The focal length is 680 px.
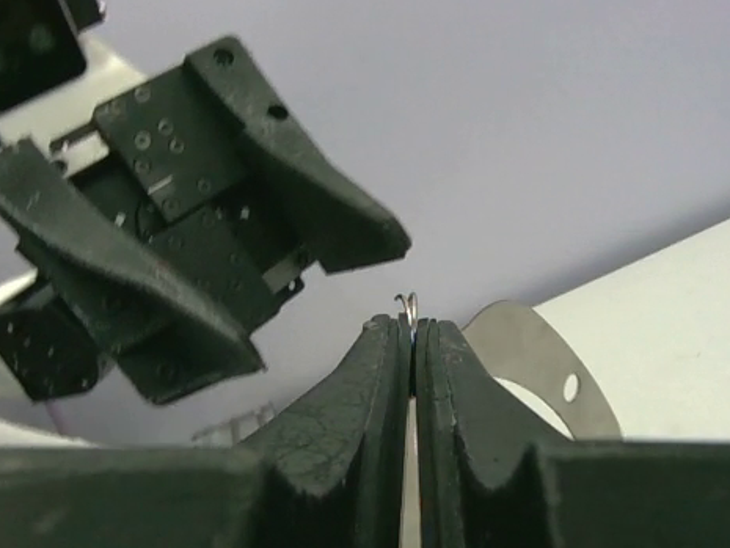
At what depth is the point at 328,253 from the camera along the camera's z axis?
0.252 metres

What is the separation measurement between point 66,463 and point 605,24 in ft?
2.531

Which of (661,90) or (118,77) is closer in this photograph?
(118,77)

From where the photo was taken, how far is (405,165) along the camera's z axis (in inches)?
27.89

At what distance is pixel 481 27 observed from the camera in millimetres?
672

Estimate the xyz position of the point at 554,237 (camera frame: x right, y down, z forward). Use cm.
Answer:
(22.5, -4.3, 78.5)

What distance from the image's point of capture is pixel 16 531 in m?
0.033

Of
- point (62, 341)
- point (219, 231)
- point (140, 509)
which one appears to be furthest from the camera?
point (62, 341)

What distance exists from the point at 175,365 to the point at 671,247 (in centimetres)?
72.6

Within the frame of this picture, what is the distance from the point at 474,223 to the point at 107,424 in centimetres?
44.5

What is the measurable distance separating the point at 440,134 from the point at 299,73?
158 millimetres

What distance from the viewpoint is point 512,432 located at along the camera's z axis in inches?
3.24

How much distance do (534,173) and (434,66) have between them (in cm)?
17.0

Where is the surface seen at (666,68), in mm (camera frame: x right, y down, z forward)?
(344, -234, 738)

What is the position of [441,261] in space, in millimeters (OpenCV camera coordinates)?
(88, -15, 760)

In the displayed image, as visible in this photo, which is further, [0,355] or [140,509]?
[0,355]

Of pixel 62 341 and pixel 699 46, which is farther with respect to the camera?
pixel 699 46

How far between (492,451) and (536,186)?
71.1 centimetres

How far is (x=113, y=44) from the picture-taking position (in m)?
0.603

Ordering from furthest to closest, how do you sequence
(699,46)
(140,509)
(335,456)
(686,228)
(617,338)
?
1. (686,228)
2. (699,46)
3. (617,338)
4. (335,456)
5. (140,509)

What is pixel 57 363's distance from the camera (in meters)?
0.359

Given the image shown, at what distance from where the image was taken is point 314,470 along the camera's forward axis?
7.0cm

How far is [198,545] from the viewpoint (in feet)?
0.110
